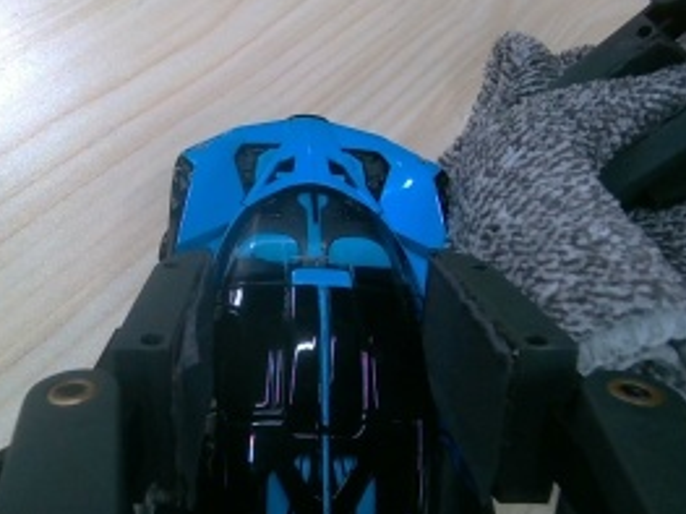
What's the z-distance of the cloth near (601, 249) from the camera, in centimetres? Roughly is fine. 10 centimetres.
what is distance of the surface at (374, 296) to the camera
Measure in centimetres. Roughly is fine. 10 centimetres.
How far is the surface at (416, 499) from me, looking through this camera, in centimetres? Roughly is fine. 8 centimetres.
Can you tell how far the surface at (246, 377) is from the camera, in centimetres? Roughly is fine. 9 centimetres.
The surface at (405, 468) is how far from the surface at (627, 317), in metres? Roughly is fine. 0.04 metres.
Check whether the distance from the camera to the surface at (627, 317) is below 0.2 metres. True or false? True.
